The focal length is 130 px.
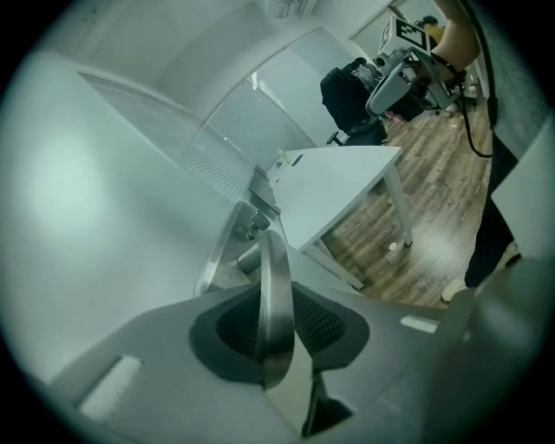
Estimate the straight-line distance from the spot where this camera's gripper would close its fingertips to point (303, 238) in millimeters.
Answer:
384

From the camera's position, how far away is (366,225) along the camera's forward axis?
1.026 m

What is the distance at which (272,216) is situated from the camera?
2.319 ft

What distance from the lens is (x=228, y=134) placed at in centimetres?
207.9

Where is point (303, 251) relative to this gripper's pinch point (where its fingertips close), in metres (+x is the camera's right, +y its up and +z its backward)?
(0.085, -0.074, -0.370)

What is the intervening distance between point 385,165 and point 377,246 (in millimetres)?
732

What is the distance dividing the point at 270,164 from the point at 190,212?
7.745 ft

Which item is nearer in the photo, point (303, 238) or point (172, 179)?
point (172, 179)

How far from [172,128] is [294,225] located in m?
0.901

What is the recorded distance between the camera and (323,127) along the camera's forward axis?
212.0 cm

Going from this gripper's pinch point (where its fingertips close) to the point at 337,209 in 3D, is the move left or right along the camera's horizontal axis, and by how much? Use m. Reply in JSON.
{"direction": "right", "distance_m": 0.203}

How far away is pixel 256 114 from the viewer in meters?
1.953

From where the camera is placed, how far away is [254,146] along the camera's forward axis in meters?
2.228

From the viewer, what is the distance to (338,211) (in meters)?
0.432

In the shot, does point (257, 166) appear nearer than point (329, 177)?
No

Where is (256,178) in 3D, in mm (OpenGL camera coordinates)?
(-181, 320, -1024)

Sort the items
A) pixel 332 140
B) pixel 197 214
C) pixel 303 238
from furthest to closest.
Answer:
pixel 332 140 > pixel 303 238 > pixel 197 214

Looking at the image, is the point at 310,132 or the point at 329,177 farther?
the point at 310,132

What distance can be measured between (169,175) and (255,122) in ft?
7.684

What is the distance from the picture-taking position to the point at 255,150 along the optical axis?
226.0cm

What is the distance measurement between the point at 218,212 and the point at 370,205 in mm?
1294

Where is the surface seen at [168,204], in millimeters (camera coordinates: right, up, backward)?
(-238, 29, -233)

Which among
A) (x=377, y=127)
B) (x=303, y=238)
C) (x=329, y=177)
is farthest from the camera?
(x=377, y=127)

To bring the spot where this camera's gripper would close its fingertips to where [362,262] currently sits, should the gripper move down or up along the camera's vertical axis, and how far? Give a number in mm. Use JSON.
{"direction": "down", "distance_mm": 292}

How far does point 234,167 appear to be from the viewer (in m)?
0.949

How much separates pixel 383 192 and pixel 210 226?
141.0 centimetres

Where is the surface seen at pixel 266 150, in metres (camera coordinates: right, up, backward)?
(-0.222, 1.259, -2.278)
